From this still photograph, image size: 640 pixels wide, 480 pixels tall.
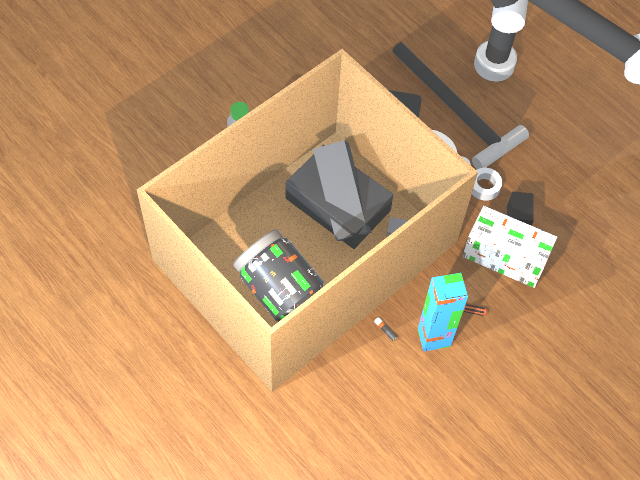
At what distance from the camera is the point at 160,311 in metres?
1.70

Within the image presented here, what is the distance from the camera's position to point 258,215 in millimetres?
1789

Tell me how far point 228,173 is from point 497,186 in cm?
45.8

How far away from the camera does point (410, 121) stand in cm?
164.0

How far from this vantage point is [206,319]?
66.86 inches

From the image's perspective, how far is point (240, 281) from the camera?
1.73 metres

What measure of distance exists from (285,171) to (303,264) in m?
0.37

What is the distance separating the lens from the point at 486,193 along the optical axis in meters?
1.80

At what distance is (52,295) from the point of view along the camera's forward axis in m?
1.71

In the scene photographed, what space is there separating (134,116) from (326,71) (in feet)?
1.27

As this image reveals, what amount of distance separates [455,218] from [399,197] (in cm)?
16.5

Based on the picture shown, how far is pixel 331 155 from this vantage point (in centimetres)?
174.3

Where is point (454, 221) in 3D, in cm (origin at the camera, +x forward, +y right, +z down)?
(168.2, 21.0, -2.9)

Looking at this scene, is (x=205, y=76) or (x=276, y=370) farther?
(x=205, y=76)

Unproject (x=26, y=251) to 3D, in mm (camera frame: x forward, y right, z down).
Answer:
(1747, -477, 19)

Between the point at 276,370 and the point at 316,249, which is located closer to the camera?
the point at 276,370

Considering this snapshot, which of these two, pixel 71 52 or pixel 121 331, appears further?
pixel 71 52
